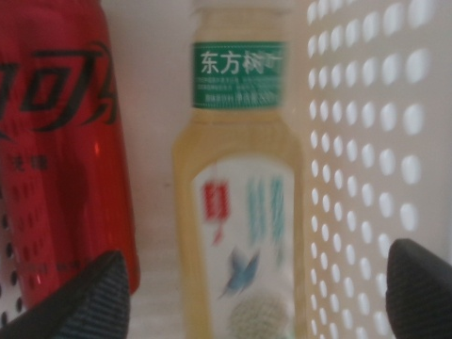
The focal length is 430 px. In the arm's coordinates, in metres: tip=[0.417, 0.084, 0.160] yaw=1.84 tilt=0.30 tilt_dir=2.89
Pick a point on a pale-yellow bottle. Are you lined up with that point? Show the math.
Pale-yellow bottle: at (239, 188)
Going straight down, the gripper lands at: (236, 232)
Gap right in the image ≈ 0.001 m
Gap up in the image ≈ 0.018 m
Image right, in the arm's axes = (cos(yaw), sin(yaw)) = (cos(1.84), sin(1.84)) = (-0.266, 0.964)
Image up, in the arm's axes = (-sin(yaw), cos(yaw)) = (-0.964, -0.266)
Move = gap right · image right + gap up · image up = 0.001 · (-0.266, 0.964) + 0.018 · (-0.964, -0.266) = (-0.018, -0.004) m
Target = tip + move = (0.417, 0.084) + (-0.018, -0.004) = (0.399, 0.080) m
Length of the move = √((-0.018)² + (-0.004)²) = 0.018 m
Lined up (within 0.02 m)? 0.018 < 0.02, so yes
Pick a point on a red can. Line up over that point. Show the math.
Red can: at (49, 141)
Going straight down, the gripper lands at: (236, 232)
Gap right in the image ≈ -0.072 m
Gap up in the image ≈ 0.040 m
Image right, in the arm's axes = (cos(yaw), sin(yaw)) = (cos(1.84), sin(1.84)) = (-0.266, 0.964)
Image up, in the arm's axes = (-sin(yaw), cos(yaw)) = (-0.964, -0.266)
Move = gap right · image right + gap up · image up = -0.072 · (-0.266, 0.964) + 0.040 · (-0.964, -0.266) = (-0.019, -0.080) m
Target = tip + move = (0.417, 0.084) + (-0.019, -0.080) = (0.398, 0.004) m
Length of the move = √((-0.019)² + (-0.080)²) = 0.082 m
Lined up before the move (within 0.02 m)? 0.082 ≥ 0.02, so no
